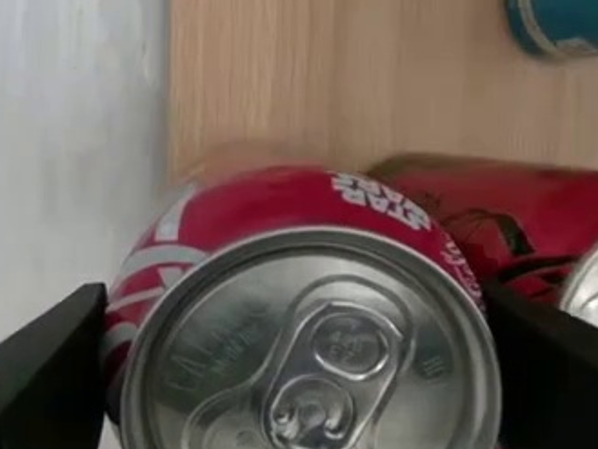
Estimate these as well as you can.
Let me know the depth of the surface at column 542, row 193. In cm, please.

14.4 centimeters, roughly.

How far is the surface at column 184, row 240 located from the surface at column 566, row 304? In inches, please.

Close to 3.1 inches.

